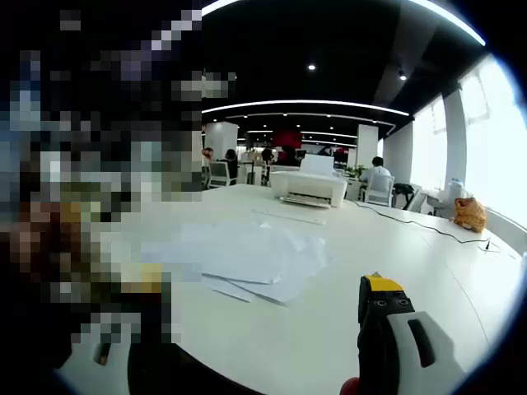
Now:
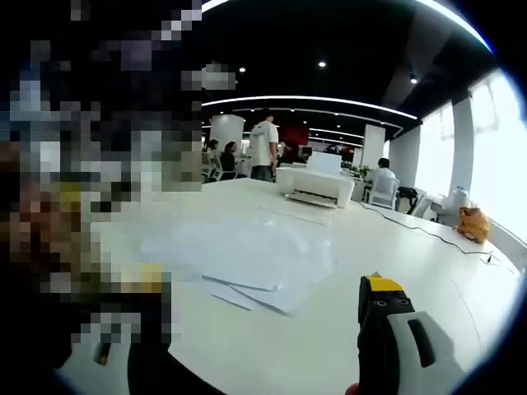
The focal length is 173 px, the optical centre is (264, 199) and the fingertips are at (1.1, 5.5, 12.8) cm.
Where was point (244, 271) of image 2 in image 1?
[242, 268]
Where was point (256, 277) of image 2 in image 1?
[253, 273]
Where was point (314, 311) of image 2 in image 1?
[310, 302]
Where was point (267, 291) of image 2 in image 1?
[264, 284]
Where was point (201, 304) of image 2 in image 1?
[202, 299]
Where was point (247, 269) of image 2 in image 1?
[245, 266]
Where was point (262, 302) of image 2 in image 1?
[260, 294]
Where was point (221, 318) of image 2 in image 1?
[222, 310]
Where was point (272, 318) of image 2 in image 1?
[269, 309]
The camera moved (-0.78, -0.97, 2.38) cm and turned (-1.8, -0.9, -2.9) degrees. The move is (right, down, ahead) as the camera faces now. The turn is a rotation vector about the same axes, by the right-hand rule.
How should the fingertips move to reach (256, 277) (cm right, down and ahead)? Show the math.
In image 1: (253, 273)
Lens distortion: small
Without the rotation = (253, 273) rotated by (1.8, 0.9, 2.9) degrees = (252, 266)
Disparity in y = 266 - 277 = -11 px
Pixels from centre = 266 - 199 = 67 px
Depth = (focal length * move down - pixels from centre * move ahead) / disparity = (173 * (-0.97) - 67 * 2.38) / (-11) = (-167.81 - 159.46) / (-11) = -327.27 / (-11) = 29.8 cm
Right of the camera: about -1.4 cm
Down from the camera: about 14.4 cm
From the fingertips = (right, down, depth) - fingertips = (-1.4, 14.4, 29.8) - (1.1, 5.5, 12.8) = (-2.5, 8.9, 17.0) cm
If I closed now, would that point be between the fingertips? no
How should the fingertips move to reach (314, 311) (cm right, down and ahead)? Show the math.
In image 1: (310, 302)
Lens distortion: too large to triangulate
Estimated depth: about 21.6 cm
Right of the camera: about 7.7 cm
Down from the camera: about 17.0 cm
From the fingertips = (right, down, depth) - fingertips = (7.7, 17.0, 21.6) - (1.1, 5.5, 12.8) = (6.6, 11.5, 8.8) cm
If I closed now, would that point be between the fingertips? no
